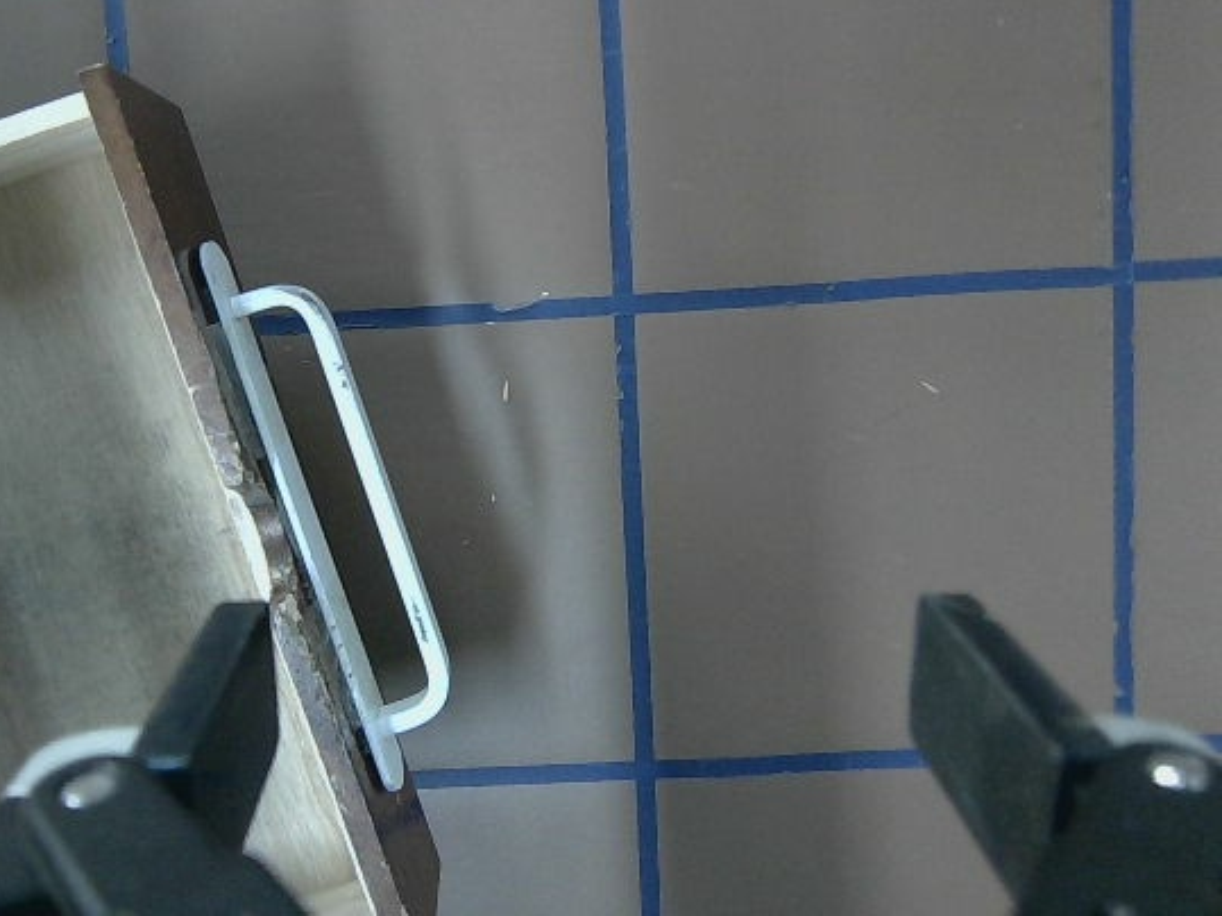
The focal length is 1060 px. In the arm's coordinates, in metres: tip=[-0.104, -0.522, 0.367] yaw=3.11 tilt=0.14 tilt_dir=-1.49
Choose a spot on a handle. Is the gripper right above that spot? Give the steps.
Handle: at (384, 722)
Spot straight below the gripper: (569, 401)
Gap right in the picture ≈ -0.070 m
Gap up in the picture ≈ -0.102 m
Picture right, in the arm's axes = (cos(yaw), sin(yaw)) = (cos(3.11), sin(3.11)) = (-1.000, 0.032)
Picture up, in the arm's axes = (-sin(yaw), cos(yaw)) = (-0.032, -1.000)
Move = gap right × picture right + gap up × picture up = -0.070 × (-1.000, 0.032) + (-0.102) × (-0.032, -1.000) = (0.073, 0.100) m
New position = tip + move = (-0.104, -0.522) + (0.073, 0.100) = (-0.031, -0.422) m
Distance to move = √(0.073² + 0.100²) = 0.124 m
Lined up (within 0.02 m)? 0.124 ≥ 0.02, so no
